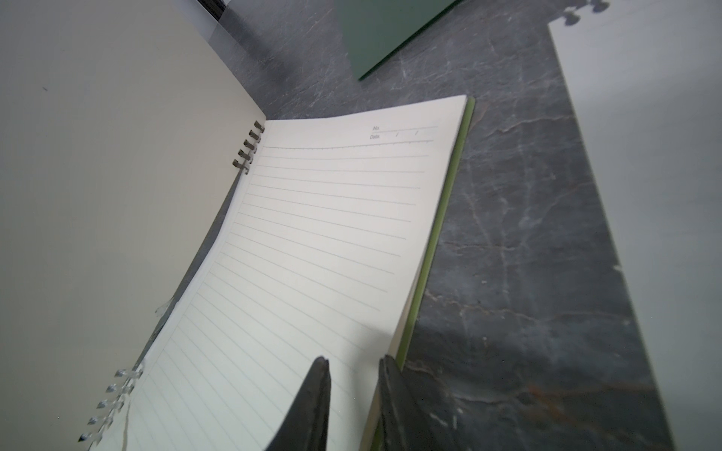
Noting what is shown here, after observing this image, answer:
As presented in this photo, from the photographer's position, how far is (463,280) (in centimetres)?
10.3

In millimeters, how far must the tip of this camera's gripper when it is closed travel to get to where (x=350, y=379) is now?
22

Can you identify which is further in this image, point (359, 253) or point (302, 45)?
point (302, 45)

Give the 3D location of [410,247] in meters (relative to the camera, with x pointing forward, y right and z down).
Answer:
(0.118, 0.026, 0.010)

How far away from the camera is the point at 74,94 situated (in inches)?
5.26

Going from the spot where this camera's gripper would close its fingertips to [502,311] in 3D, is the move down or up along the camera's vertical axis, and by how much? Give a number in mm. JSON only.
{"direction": "up", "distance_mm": 21}

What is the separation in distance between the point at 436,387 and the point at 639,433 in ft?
0.173

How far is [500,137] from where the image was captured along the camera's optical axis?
0.115 m

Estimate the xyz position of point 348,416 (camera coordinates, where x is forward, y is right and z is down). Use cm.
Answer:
(10.8, -0.2, 7.7)

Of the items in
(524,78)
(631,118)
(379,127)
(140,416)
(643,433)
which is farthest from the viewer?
(140,416)

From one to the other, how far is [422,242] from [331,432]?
0.286 feet

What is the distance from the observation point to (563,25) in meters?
0.117

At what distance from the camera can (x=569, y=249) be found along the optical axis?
0.287 feet

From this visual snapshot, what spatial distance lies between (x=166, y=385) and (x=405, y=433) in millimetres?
196

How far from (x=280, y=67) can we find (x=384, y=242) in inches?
10.04

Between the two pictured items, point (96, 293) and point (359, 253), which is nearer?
point (359, 253)

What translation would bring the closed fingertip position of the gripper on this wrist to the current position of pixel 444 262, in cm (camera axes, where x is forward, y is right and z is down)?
(1.4, 3.9, -3.5)

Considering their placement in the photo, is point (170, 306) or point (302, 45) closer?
point (170, 306)

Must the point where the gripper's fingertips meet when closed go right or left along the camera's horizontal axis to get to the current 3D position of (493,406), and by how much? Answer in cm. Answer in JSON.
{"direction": "right", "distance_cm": 4.6}

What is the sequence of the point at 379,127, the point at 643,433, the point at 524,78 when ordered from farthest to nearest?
the point at 379,127 → the point at 524,78 → the point at 643,433

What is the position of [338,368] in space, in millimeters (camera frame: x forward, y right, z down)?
(117, -7, 62)

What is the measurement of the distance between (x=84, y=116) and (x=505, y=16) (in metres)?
0.236

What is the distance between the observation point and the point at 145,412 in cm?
17.8

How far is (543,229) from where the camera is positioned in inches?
3.69

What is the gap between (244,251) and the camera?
0.613 feet

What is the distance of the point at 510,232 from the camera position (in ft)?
0.327

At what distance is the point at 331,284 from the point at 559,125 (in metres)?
0.121
